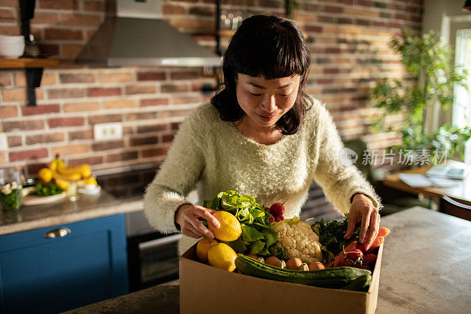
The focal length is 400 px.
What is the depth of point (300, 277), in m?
0.803
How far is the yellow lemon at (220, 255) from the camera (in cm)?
86.8
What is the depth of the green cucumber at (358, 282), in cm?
78.5
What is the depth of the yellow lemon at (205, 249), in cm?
91.7
